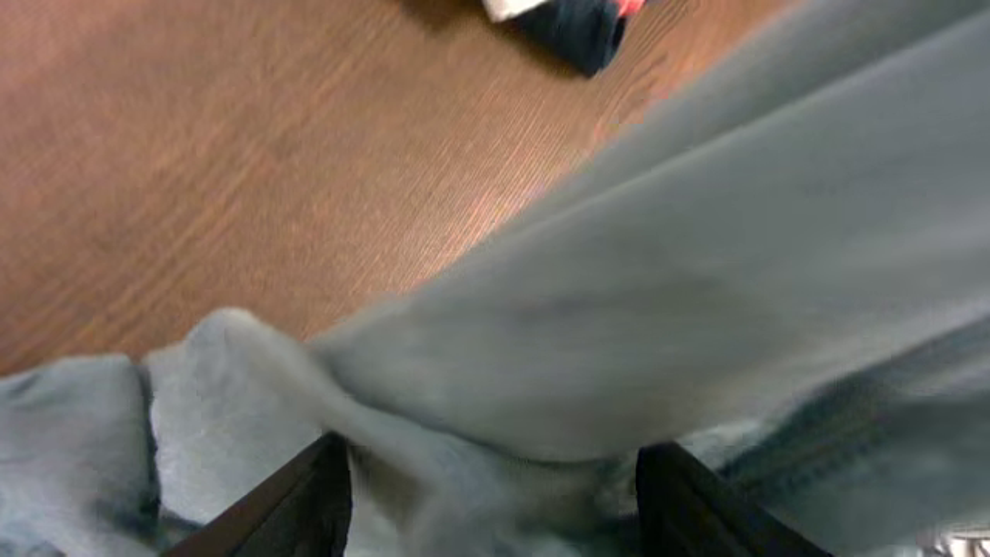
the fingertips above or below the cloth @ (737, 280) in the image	below
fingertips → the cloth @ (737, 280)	5.5 centimeters
